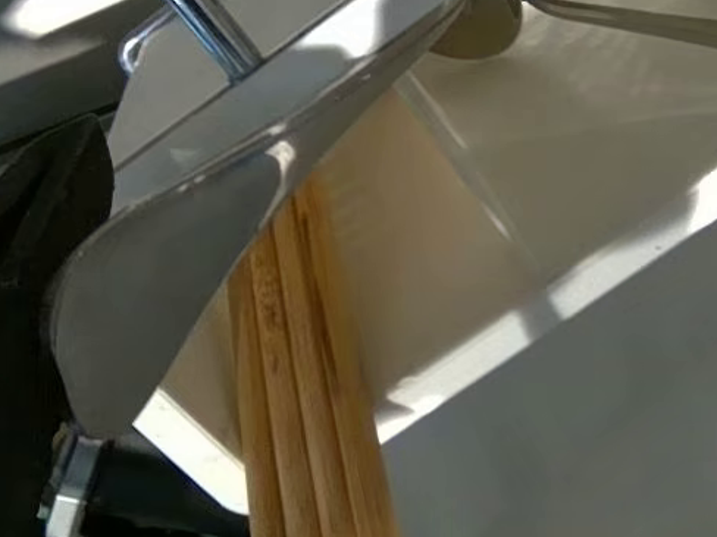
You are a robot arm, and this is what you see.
Between point column 322, row 254 and point column 294, row 106, which is at greater depth?
Answer: point column 322, row 254
Between the chopsticks at column 316, row 479 and point column 370, row 22, which is at greater depth?
Answer: the chopsticks at column 316, row 479
Between point column 224, row 122 and point column 403, row 399, which is at greater depth?
Answer: point column 403, row 399
What's the depth to point column 384, row 411 (cm)?
Answer: 19.7cm
What's the distance to point column 290, row 402 from the camera position (cm)?
Answer: 19.4cm
